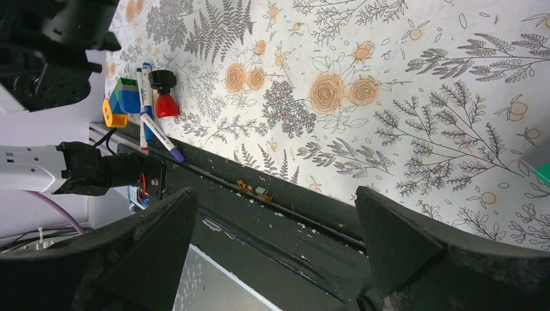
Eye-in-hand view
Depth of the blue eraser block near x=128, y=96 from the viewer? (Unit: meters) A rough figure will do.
roughly 0.53 m
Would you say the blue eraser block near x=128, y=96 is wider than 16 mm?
yes
